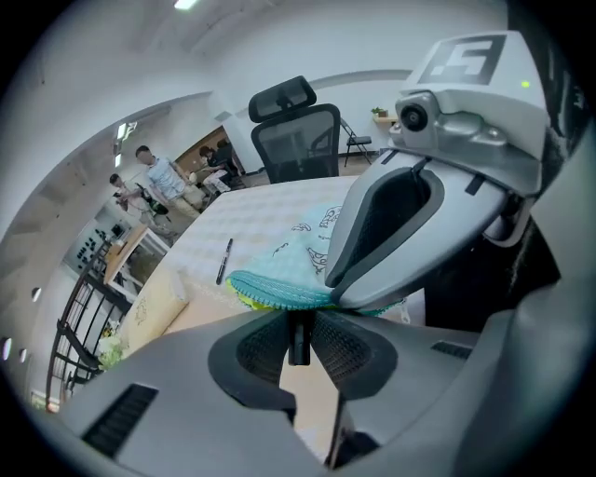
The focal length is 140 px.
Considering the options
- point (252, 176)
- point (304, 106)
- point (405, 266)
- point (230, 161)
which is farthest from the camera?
point (252, 176)

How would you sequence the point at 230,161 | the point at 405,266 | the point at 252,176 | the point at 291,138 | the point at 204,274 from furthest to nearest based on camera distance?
the point at 252,176, the point at 230,161, the point at 291,138, the point at 204,274, the point at 405,266

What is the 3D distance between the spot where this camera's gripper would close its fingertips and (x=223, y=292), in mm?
239

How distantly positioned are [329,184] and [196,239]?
51.2cm

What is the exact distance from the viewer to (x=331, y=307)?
0.082 m

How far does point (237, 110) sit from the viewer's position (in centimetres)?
226.7

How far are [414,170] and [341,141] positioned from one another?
295.4cm

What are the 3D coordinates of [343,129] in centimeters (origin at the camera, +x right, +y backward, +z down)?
(84.4, -216.9, -197.4)

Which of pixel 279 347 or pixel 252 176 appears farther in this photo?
pixel 252 176

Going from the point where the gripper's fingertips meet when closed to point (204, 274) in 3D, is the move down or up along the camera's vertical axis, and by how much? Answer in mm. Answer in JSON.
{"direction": "down", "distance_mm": 45}

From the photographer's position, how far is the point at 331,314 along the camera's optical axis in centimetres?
7.6

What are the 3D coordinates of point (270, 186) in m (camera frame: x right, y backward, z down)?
(-0.111, -0.557, -0.207)

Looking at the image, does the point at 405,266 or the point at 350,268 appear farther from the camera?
the point at 350,268

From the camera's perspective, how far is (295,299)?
0.266 ft

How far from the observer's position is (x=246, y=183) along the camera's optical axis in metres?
3.059

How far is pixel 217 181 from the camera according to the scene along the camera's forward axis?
248.2 centimetres

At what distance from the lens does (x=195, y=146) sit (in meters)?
2.957

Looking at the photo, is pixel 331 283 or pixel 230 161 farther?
pixel 230 161

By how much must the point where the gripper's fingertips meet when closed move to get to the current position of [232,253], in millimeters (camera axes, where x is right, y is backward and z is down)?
(-175, -233, -9)

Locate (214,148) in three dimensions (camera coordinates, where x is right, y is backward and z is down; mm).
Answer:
(-2055, -2876, -2198)

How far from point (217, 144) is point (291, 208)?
3.468 metres

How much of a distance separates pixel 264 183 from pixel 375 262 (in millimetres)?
2985

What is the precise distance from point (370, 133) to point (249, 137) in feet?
8.210

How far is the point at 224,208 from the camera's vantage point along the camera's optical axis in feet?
1.837

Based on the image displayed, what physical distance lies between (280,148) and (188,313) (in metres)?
0.870

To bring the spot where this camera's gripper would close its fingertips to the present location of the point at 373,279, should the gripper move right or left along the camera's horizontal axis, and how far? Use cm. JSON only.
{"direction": "right", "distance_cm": 4.1}

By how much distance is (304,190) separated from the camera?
44.9 cm
